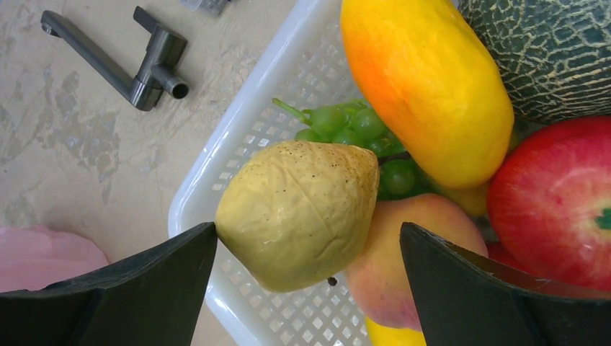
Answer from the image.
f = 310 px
What's the 3D distance the red apple @ [558, 202] to the spot at [540, 287]?
66 mm

In this picture, how far from the camera is the yellow-orange fruit @ [425, 86]?
125 mm

I need to know if the spot at [540, 287] is closer than 30 mm to the camera. Reply YES or NO.
NO

Who is nearer to the camera, the spot at [511, 280] or the red apple @ [558, 202]?
the spot at [511, 280]

What distance separates the spot at [56, 256] from the camera?
364 mm

